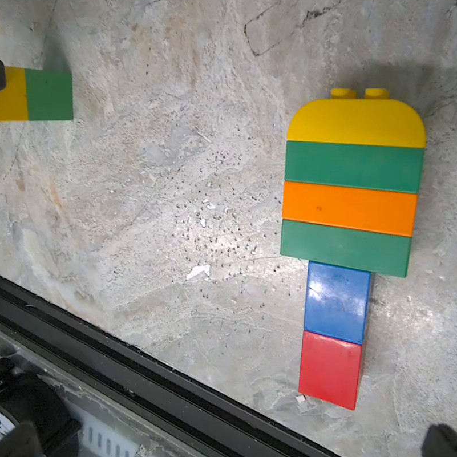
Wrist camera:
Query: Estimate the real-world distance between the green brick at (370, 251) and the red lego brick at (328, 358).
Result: Roughly 6.2 centimeters.
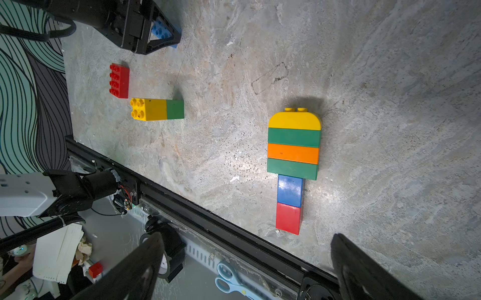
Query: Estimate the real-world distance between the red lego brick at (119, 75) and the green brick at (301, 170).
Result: Roughly 41.3 centimeters.
